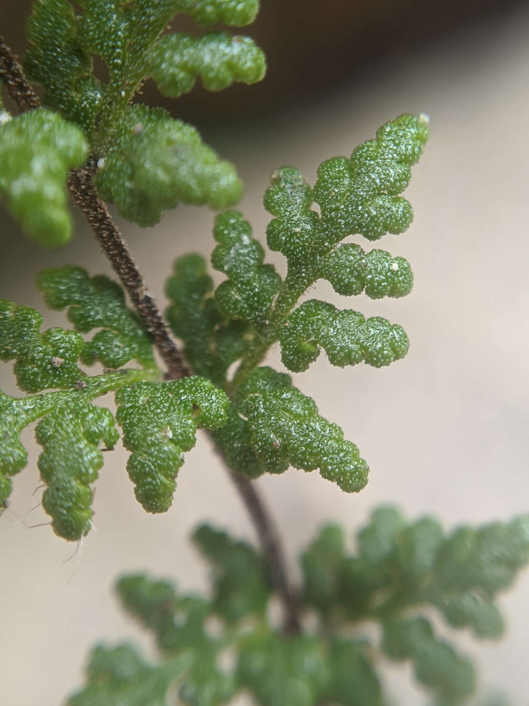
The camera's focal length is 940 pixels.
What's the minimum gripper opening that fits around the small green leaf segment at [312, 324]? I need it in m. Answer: 0.008
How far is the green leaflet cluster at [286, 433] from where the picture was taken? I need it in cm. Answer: 3.1
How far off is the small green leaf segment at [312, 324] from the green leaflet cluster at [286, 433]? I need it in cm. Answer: 0.4
